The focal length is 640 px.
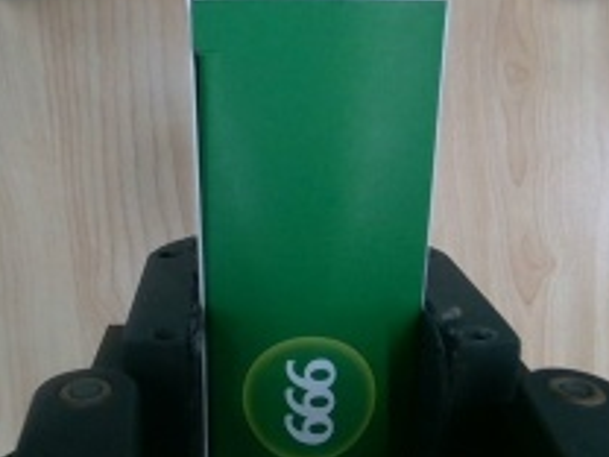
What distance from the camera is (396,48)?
0.077 metres

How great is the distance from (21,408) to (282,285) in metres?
0.265

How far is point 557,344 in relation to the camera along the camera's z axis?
368 mm

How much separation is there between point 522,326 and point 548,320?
0.053 feet

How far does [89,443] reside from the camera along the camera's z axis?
61 mm

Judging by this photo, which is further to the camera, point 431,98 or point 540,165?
point 540,165

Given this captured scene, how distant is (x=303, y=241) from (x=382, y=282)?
0.012 m

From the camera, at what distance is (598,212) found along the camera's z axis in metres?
0.363

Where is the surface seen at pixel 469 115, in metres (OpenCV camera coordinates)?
(0.083, -0.057, 0.336)

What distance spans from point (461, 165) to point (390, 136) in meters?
0.268

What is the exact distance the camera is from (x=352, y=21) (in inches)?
2.98

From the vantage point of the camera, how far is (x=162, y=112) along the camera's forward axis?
0.970 ft

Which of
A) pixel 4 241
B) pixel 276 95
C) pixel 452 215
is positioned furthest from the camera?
pixel 452 215

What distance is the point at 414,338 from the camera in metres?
0.086

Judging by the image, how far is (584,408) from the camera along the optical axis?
72 millimetres

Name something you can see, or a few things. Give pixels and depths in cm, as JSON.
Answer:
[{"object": "carton", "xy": [320, 244], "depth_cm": 8.2}]

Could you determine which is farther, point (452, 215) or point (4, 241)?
point (452, 215)

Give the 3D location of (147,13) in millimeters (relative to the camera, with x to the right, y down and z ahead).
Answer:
(-72, -98, 288)
